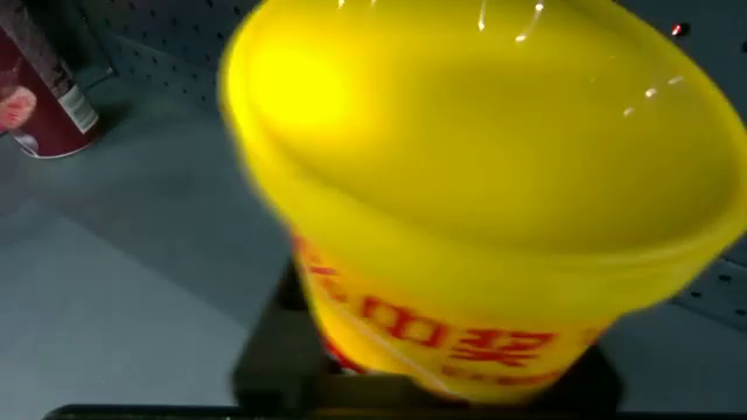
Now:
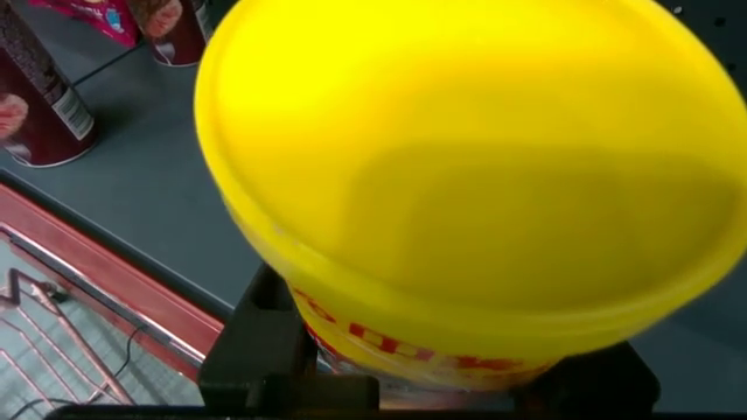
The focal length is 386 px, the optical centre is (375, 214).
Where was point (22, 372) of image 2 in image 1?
out of view
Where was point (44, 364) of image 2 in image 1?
out of view
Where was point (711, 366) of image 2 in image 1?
out of view
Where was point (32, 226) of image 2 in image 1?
out of view
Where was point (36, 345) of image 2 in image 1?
out of view
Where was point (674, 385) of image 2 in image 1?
out of view
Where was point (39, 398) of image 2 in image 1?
out of view
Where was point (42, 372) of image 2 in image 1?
out of view
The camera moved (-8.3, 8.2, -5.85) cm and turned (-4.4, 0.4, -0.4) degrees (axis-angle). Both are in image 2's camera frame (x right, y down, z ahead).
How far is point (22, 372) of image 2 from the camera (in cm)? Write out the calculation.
Same point in image 1: out of view, so can't triangulate
Depth by eye ≈ 105.9 cm
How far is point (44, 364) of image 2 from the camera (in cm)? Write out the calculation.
Same point in image 1: out of view, so can't triangulate
Depth by eye ≈ 106.8 cm
